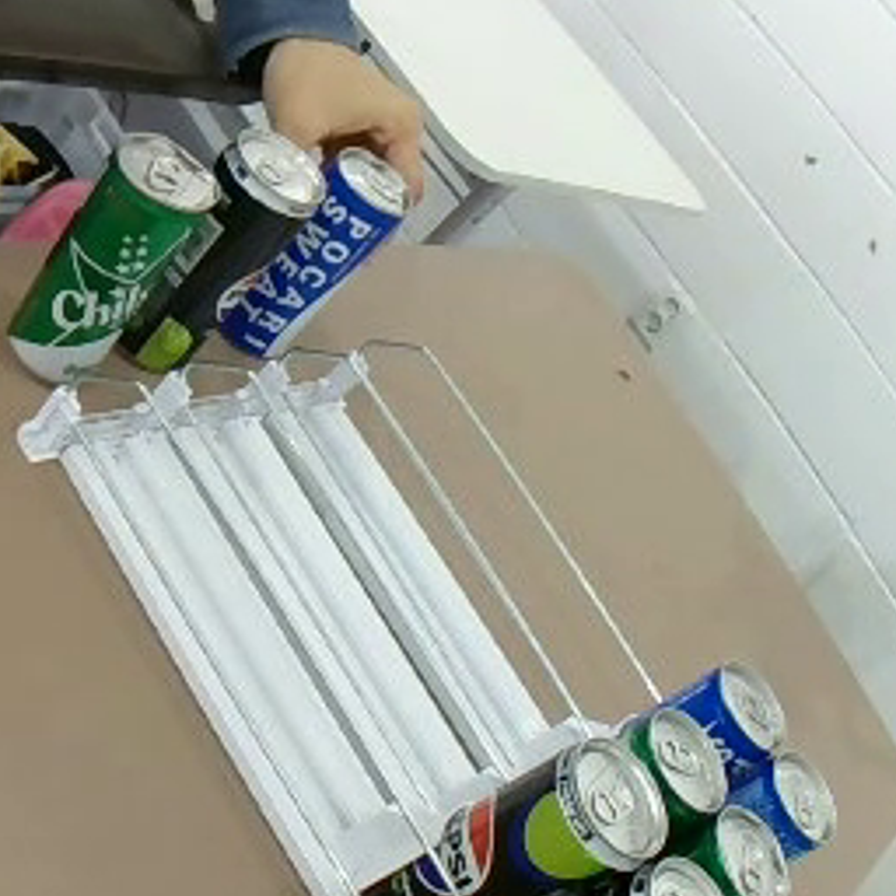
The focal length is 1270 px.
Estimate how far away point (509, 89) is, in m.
1.359
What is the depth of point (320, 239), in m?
0.677
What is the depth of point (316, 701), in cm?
61.5
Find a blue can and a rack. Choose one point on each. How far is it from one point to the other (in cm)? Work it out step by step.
Blue can: pixel (733, 701), depth: about 59.8 cm
Rack: pixel (351, 677), depth: about 64.1 cm
Gap in the image plane: about 18.6 cm
Depth gap = 64.1 - 59.8 = 4.3 cm
Total distance = sqrt(gap in the image plane^2 + depth gap^2) = sqrt(18.6^2 + 4.3^2) = 19.1 cm
